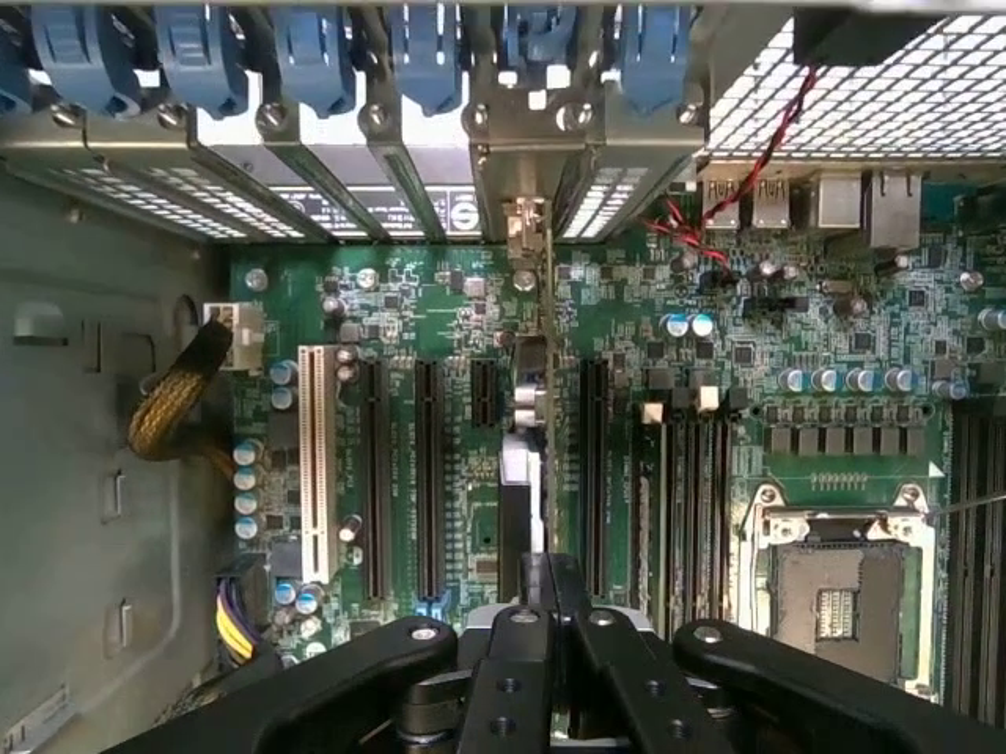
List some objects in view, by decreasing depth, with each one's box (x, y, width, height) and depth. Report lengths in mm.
black expansion slot: [945, 399, 61, 328], 238 mm
green motherboard: [231, 214, 775, 483], 232 mm
blue capacitor: [274, 581, 23, 25], 230 mm
black expansion slot: [413, 360, 33, 240], 228 mm
black expansion slot: [578, 358, 32, 237], 228 mm
black expansion slot: [358, 360, 33, 240], 227 mm
blue capacitor: [269, 360, 28, 26], 226 mm
black expansion slot: [470, 358, 30, 69], 224 mm
white PCI slot: [299, 346, 39, 238], 220 mm
yellow wire: [215, 602, 38, 58], 201 mm
brown braided cable: [127, 320, 107, 158], 166 mm
red wire: [644, 68, 173, 199], 122 mm
blue plastic clip: [503, 5, 74, 66], 110 mm
blue plastic clip: [30, 5, 111, 111], 106 mm
blue plastic clip: [154, 5, 94, 114], 105 mm
blue plastic clip: [621, 5, 71, 110], 105 mm
blue plastic clip: [390, 3, 71, 113], 105 mm
blue plastic clip: [272, 6, 85, 112], 105 mm

